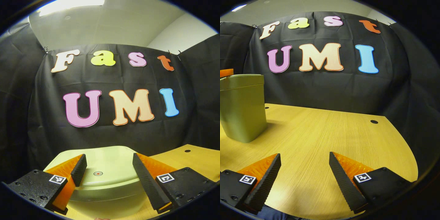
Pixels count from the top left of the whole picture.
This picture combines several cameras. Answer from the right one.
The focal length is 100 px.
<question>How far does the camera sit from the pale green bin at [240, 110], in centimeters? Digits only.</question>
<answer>22.8</answer>
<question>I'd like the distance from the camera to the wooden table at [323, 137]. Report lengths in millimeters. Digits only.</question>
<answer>392</answer>
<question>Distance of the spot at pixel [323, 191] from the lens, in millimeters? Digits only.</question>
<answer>154</answer>
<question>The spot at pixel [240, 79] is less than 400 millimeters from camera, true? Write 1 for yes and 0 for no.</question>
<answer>1</answer>
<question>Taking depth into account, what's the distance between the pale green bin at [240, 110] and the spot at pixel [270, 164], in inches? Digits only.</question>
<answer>10.5</answer>
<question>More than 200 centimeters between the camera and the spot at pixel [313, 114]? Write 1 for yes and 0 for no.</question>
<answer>0</answer>
